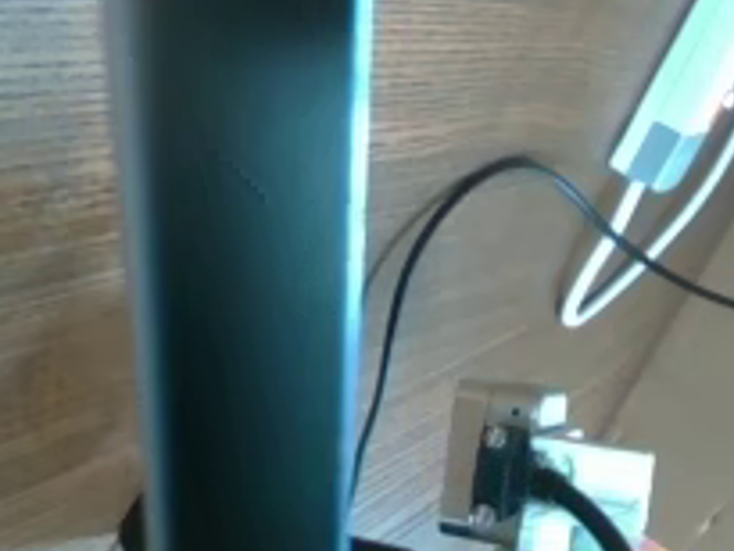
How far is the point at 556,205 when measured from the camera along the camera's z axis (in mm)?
522

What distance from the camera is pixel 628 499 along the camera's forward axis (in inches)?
12.18

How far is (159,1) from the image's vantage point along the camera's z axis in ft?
0.140

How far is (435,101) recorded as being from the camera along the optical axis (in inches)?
13.91

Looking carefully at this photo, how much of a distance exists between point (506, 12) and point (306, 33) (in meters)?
0.328

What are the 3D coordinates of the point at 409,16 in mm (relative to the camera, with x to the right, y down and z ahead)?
(11, -69, 310)

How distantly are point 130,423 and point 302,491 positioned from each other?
26.5cm

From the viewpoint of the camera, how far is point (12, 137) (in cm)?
21.0

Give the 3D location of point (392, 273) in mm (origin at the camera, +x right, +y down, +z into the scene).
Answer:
(8, -1, 401)

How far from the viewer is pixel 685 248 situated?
0.841 meters

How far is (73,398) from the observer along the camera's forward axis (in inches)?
10.93

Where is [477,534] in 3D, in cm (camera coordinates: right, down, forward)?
(2.8, 6.6, 29.7)

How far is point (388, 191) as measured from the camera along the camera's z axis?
361mm

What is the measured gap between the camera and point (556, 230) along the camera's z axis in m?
0.544
